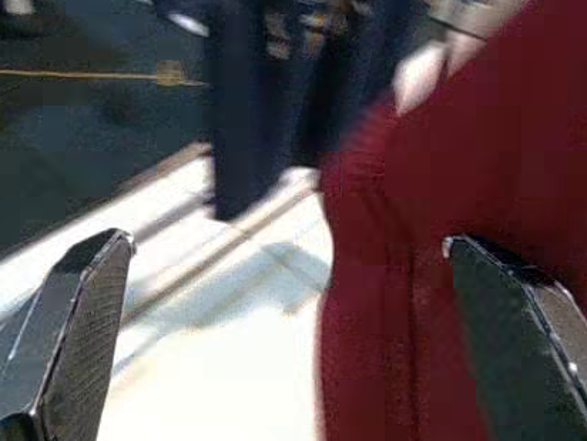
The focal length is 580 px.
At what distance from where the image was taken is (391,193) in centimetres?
12.3

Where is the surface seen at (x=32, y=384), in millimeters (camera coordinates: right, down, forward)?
(-32, 20, 70)

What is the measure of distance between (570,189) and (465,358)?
0.04 metres

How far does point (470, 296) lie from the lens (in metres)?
0.10

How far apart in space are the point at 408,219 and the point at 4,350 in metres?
0.08

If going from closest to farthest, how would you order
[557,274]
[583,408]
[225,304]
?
[583,408] → [557,274] → [225,304]

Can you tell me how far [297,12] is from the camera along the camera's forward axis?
2.296 feet

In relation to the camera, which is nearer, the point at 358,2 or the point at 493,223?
the point at 493,223

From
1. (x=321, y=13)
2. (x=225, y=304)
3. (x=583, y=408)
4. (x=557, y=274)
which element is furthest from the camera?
(x=225, y=304)

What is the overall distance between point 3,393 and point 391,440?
9.0 centimetres

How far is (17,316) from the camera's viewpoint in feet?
0.26

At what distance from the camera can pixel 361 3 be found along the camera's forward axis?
2.408 ft

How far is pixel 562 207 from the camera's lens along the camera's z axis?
10.2 cm

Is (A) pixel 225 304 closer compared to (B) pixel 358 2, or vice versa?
(B) pixel 358 2

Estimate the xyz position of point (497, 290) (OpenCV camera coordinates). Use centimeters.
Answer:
(3.2, 1.1, 9.3)

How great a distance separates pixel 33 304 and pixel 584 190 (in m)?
0.09

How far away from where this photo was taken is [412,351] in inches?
5.02

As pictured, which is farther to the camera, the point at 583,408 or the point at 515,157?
the point at 515,157

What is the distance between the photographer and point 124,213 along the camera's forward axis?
1107mm

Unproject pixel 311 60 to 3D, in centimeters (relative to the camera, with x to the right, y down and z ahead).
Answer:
(2.3, -21.9, 76.9)

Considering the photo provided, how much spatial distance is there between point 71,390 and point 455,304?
0.244ft

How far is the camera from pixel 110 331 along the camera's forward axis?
94mm

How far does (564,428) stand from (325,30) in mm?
730
